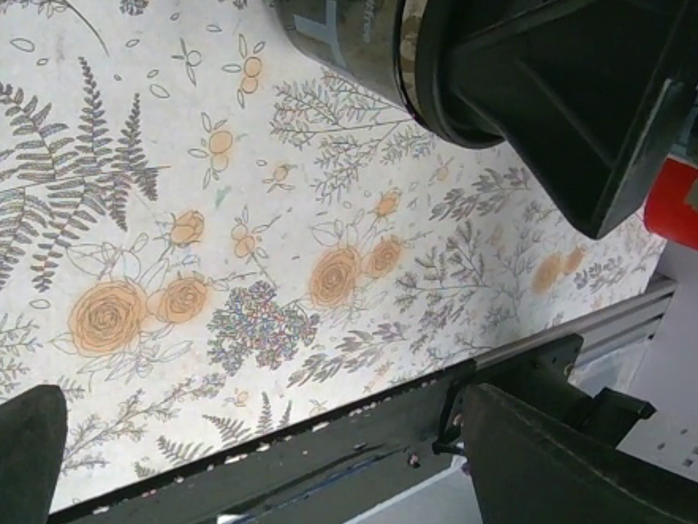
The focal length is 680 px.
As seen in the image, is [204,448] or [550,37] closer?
[550,37]

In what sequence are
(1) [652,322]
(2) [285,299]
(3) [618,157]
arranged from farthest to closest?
1. (1) [652,322]
2. (2) [285,299]
3. (3) [618,157]

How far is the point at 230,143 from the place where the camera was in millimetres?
323

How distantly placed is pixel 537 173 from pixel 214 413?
0.257 metres

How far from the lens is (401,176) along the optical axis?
0.419 metres

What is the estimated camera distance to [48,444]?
0.129 meters

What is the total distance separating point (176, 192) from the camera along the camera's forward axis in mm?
313

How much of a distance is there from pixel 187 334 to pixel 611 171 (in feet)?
0.785

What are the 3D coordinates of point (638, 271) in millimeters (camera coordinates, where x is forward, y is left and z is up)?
(751, -302, -11)

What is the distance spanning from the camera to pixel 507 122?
21.8cm

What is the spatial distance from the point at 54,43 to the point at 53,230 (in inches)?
2.98

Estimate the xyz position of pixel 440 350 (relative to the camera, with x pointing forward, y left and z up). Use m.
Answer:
(0.544, -0.071, -0.070)

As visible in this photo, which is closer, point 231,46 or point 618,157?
point 618,157

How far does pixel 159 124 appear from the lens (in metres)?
0.293

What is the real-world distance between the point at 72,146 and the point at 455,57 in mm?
153

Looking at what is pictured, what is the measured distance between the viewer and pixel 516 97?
21.1 cm

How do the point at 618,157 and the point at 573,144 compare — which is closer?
the point at 618,157

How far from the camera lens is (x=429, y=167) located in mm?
434

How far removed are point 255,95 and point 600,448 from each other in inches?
9.98

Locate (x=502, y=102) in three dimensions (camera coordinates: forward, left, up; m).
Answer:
(0.217, -0.046, 0.048)

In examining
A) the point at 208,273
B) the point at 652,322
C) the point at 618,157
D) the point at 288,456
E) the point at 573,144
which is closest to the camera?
the point at 618,157

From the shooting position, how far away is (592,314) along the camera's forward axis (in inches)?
28.28

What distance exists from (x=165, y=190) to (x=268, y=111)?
6.4cm
